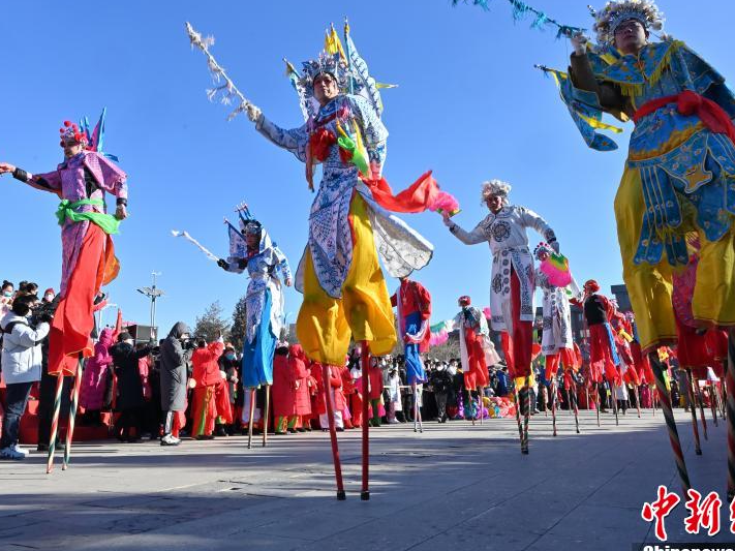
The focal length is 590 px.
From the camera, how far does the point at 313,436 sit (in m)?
10.9

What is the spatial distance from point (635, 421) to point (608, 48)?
38.9ft

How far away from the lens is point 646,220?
10.8 feet

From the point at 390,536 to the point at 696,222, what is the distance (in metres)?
2.28

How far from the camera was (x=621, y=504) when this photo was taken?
3.17 metres

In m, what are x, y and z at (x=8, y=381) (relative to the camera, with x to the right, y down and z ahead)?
(-4.68, 1.39, 7.49)

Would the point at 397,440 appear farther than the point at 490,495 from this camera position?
Yes

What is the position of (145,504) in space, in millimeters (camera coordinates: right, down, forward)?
(-1220, 1257, 3200)

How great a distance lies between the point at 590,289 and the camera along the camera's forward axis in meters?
12.7

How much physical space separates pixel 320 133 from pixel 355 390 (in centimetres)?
1129

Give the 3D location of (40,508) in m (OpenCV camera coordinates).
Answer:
(-1.77, 1.26, 3.13)

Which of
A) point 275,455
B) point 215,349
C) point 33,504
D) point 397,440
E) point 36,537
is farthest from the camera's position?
point 215,349

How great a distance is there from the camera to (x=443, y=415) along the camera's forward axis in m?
17.8

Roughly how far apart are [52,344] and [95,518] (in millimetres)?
2782

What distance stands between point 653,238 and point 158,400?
1038 centimetres

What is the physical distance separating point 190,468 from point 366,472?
2.25m

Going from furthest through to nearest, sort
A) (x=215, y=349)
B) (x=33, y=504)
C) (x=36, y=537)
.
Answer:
1. (x=215, y=349)
2. (x=33, y=504)
3. (x=36, y=537)

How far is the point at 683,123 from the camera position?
131 inches

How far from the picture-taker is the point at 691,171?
10.4 ft

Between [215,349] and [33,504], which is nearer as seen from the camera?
[33,504]

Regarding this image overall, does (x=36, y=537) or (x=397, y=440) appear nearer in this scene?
(x=36, y=537)

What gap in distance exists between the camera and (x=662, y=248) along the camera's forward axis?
3.25 meters

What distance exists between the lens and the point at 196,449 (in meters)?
7.92
